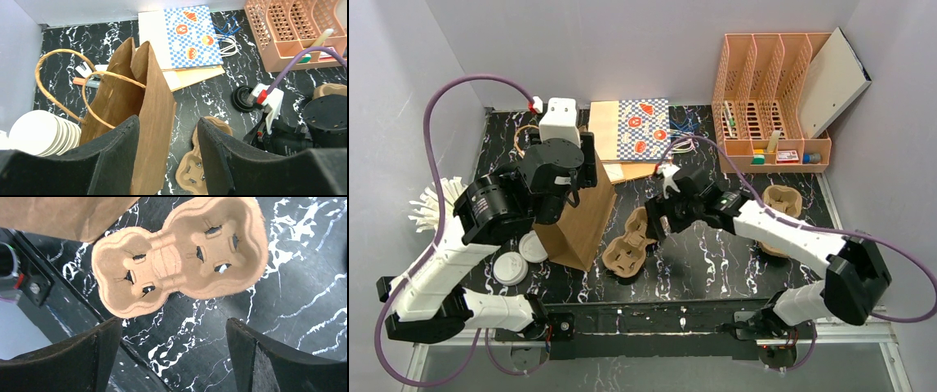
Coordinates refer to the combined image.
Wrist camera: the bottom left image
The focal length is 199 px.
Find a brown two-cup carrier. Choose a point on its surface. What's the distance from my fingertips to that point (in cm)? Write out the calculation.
Where the fingertips would meet: at (172, 321), depth ≈ 14.9 cm
Brown two-cup carrier: at (181, 263), depth ≈ 21.9 cm
Forward = object depth - fingertip depth = 21.9 - 14.9 = 7.0 cm
Right of the fingertips ≈ 0.6 cm
Down from the fingertips ≈ -5.5 cm
Distance = √(forward² + right² + down²) = √(7.0² + 0.6² + (-5.5)²) = 8.9 cm
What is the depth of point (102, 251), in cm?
25.5
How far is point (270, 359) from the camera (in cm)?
7.7
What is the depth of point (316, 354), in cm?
22.6
